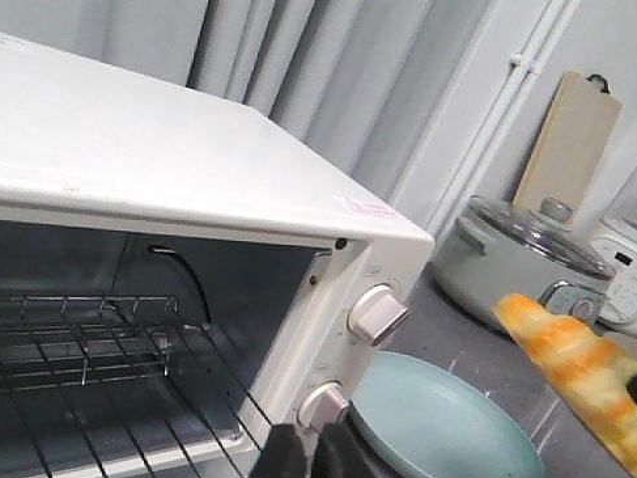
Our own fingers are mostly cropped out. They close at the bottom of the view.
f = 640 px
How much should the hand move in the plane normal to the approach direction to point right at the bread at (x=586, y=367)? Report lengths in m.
Right by 0.167 metres and down by 0.108 metres
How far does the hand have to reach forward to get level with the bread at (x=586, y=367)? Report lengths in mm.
246 millimetres
